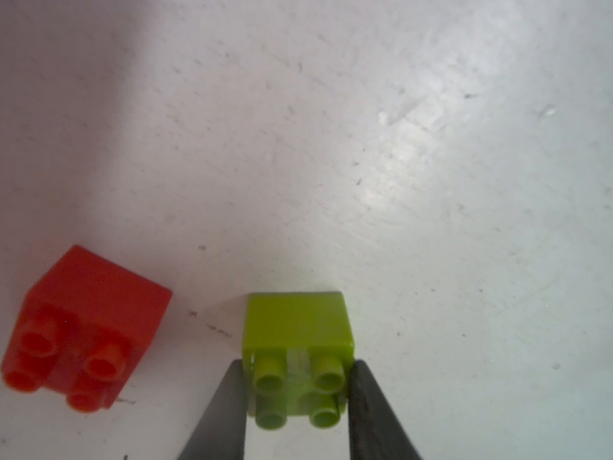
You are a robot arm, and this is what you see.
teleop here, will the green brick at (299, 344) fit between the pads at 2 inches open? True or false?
True.

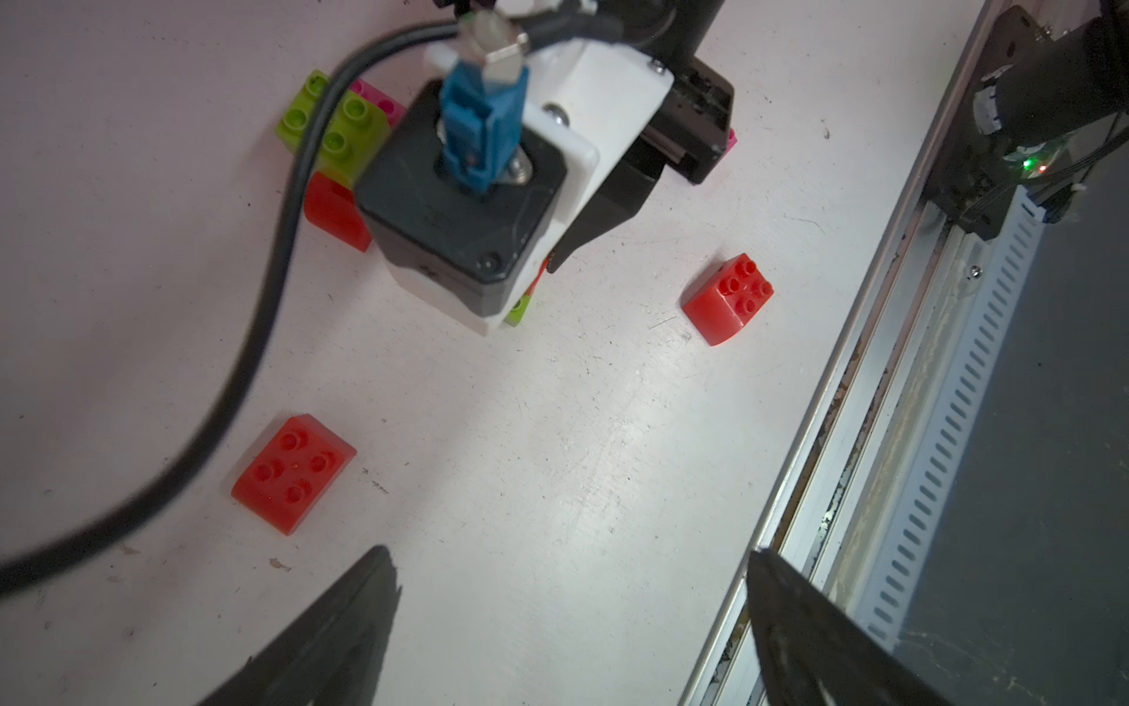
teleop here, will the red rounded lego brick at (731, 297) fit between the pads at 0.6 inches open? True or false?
False.

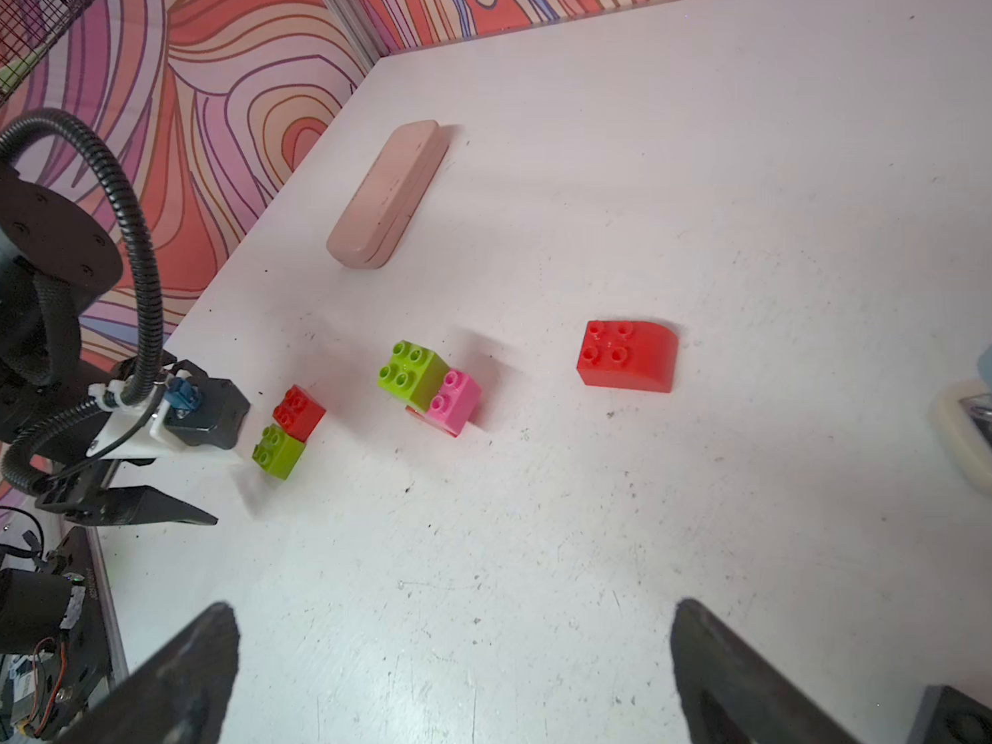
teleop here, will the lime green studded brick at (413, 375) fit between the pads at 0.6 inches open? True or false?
False.

